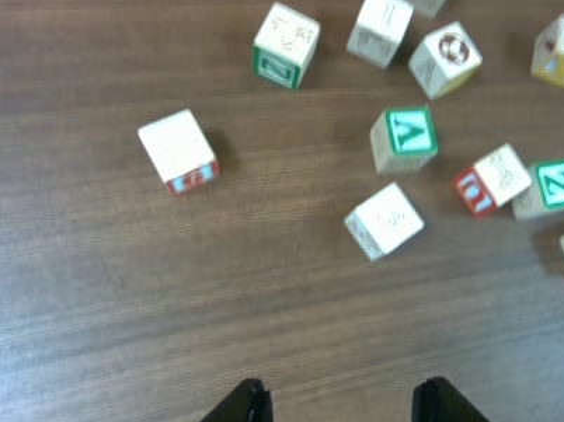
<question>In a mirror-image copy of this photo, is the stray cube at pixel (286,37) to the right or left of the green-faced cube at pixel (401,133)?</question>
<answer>right</answer>
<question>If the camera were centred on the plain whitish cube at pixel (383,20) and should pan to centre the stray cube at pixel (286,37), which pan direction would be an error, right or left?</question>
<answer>right</answer>
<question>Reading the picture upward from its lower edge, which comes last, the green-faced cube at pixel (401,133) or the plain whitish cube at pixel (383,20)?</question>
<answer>the plain whitish cube</answer>
